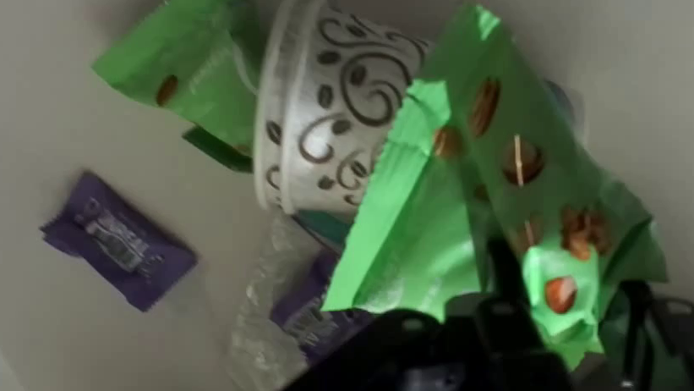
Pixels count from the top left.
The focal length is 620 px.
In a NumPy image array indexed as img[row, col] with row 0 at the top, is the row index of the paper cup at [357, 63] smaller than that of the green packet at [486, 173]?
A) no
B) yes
B
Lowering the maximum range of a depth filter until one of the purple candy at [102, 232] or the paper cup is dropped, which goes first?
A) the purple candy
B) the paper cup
A
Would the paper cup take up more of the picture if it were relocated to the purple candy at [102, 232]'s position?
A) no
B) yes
A
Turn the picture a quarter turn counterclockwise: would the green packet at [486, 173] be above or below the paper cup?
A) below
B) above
B
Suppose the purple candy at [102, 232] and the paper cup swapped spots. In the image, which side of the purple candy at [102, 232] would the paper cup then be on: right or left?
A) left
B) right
A
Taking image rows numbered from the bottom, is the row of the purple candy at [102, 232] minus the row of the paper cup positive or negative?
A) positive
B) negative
B
